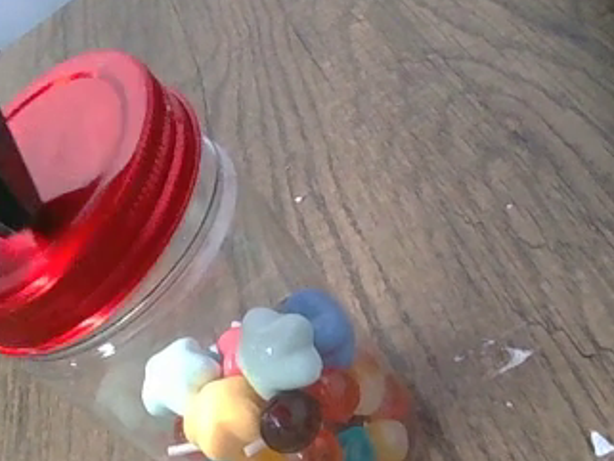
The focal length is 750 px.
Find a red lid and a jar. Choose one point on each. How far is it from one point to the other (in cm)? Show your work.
Red lid: at (108, 138), depth ≈ 13.8 cm
Jar: at (153, 295), depth ≈ 13.8 cm
Gap in the image plane ≈ 3.0 cm
Depth gap = 13.8 - 13.8 = 0.0 cm
Distance = √(gap in the image plane² + depth gap²) = √(3.0² + 0.0²) = 3.0 cm
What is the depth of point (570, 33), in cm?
28.4
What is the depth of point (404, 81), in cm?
31.9
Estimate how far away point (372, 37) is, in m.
0.351
